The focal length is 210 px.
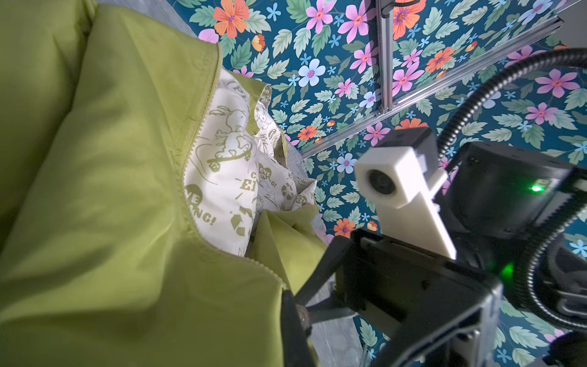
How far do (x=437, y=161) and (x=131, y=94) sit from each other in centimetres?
19.7

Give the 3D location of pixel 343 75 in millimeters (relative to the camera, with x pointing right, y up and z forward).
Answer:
(191, 326, 649)

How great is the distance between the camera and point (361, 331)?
71.6 centimetres

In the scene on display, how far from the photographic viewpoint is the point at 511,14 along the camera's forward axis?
59.3 cm

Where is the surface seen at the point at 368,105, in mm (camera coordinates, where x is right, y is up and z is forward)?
(331, 292, 794)

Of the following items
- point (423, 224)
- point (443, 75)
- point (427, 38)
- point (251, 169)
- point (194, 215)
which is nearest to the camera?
point (423, 224)

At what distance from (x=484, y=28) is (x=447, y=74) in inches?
5.52

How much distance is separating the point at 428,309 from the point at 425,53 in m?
0.786

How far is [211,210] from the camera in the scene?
7.04 inches

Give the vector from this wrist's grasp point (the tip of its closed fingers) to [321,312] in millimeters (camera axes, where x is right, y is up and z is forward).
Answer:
(29, -37, 57)

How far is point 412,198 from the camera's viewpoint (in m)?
0.120

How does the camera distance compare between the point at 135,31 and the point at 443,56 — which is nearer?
the point at 135,31

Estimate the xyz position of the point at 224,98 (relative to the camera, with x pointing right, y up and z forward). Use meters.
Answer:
(-0.055, 0.075, 0.191)

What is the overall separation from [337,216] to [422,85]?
56.0 centimetres

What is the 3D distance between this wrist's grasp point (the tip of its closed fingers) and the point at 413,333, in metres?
0.067

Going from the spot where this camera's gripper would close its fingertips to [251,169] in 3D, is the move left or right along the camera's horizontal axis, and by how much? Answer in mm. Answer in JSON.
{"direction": "left", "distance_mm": 32}

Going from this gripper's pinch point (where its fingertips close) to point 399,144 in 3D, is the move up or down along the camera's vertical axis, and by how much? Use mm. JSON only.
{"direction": "up", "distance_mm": 74}

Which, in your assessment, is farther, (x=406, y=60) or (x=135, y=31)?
(x=406, y=60)

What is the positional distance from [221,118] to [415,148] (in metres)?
0.156

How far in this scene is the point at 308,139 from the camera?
2.933 ft

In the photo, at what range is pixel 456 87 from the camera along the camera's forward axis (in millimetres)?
740

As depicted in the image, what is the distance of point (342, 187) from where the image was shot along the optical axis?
869mm

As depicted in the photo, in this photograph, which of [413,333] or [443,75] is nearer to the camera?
[413,333]

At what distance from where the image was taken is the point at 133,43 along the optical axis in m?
0.144

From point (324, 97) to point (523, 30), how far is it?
655mm

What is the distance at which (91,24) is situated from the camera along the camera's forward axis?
0.480 feet

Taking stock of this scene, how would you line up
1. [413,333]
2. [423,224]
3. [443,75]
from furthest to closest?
1. [443,75]
2. [423,224]
3. [413,333]
